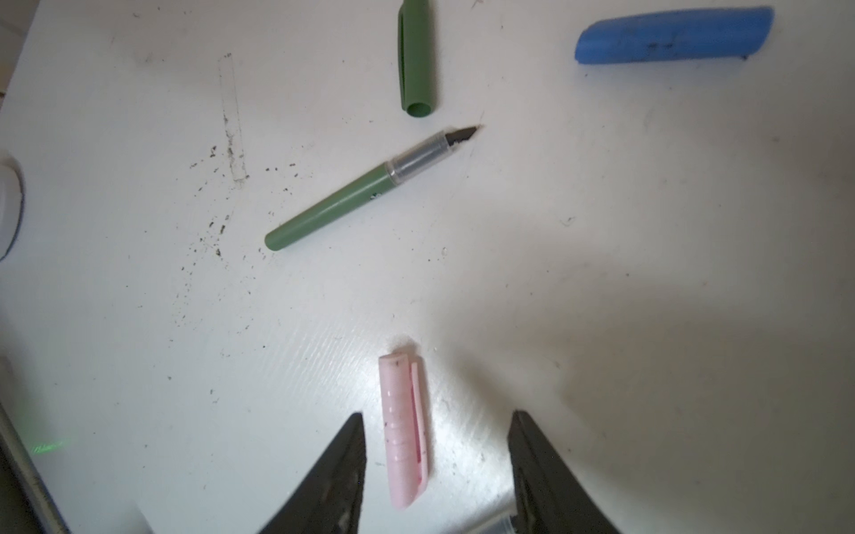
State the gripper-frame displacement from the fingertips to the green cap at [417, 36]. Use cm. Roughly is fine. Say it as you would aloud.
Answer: One centimetre to the left, eleven centimetres up, eleven centimetres forward
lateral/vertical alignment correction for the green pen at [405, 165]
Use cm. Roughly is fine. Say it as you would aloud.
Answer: One centimetre to the left, six centimetres up
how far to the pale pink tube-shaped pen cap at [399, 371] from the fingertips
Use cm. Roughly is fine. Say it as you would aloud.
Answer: Four centimetres
